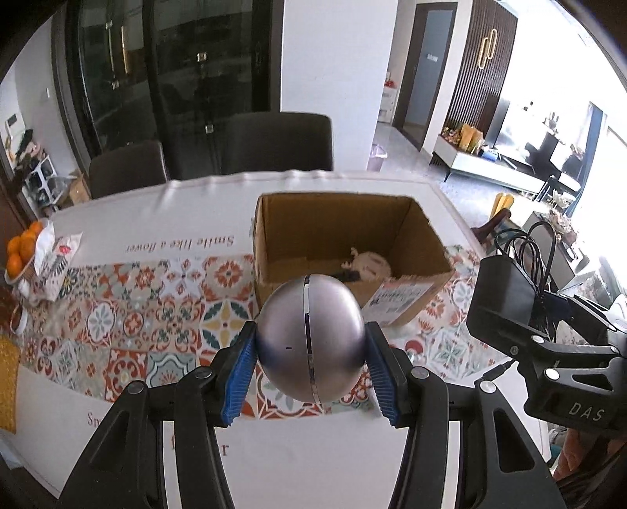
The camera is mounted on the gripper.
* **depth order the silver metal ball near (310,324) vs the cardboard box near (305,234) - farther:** the cardboard box
